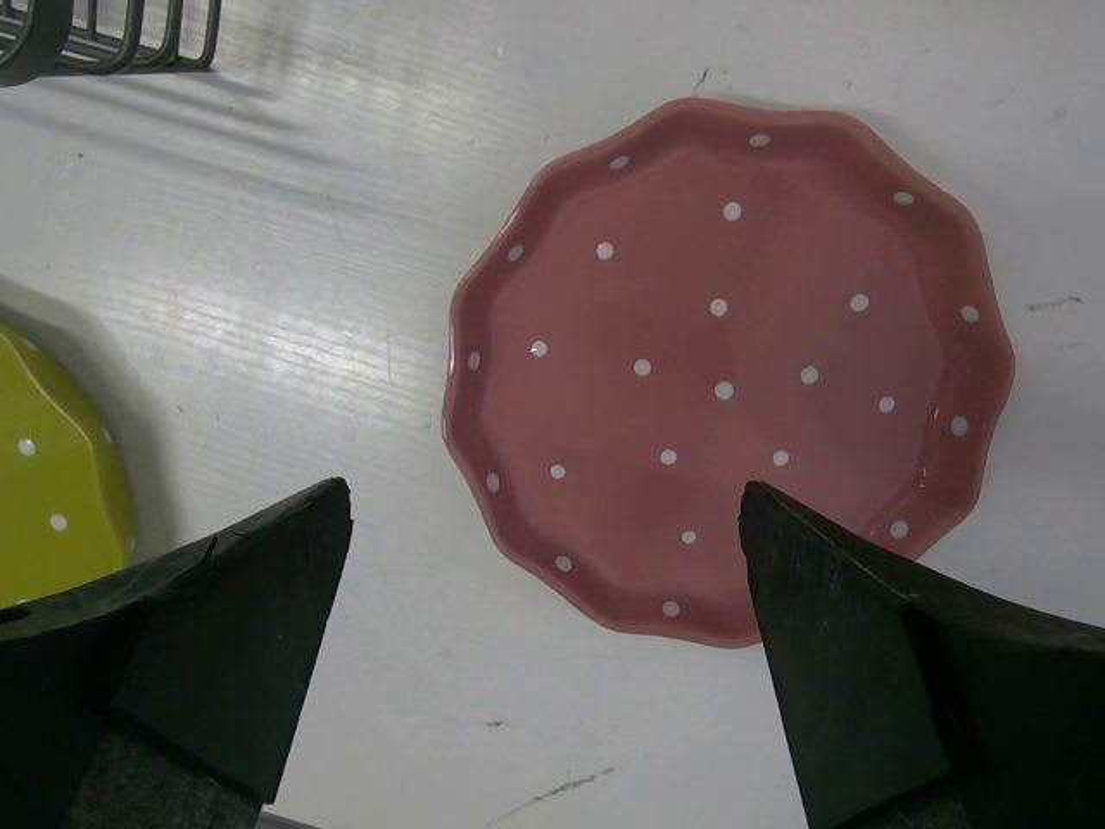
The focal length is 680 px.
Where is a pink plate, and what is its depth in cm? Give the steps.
Position in the image: (727, 297)
Edges: (474, 493), (979, 236)
Size in the image = √((979 - 474)² + (493 - 236)²) = 567 px
True size ≈ 19.4 cm
Depth = focal length × true size / size in the image = 680 × 19.4 / 567 = 23.3 cm
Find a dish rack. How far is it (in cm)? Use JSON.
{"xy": [47, 35], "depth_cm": 14.6}
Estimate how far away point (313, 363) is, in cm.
27.1
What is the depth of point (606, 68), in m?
0.234
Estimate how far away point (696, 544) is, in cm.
26.9
